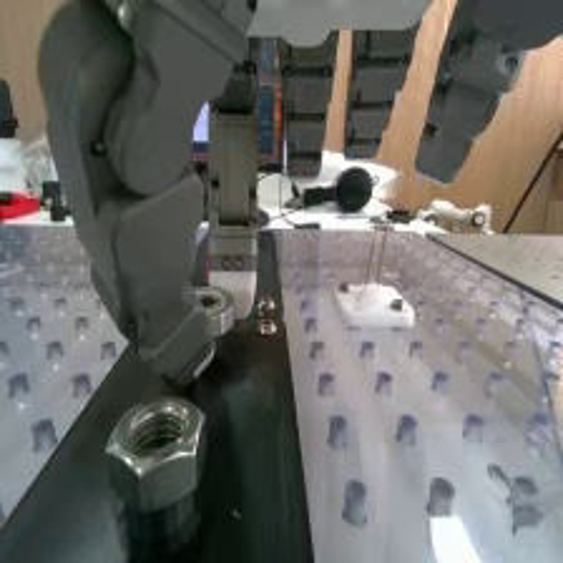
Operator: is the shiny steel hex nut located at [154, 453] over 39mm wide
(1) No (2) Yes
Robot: 1
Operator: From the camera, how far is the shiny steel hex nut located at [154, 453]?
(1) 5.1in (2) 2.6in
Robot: 2
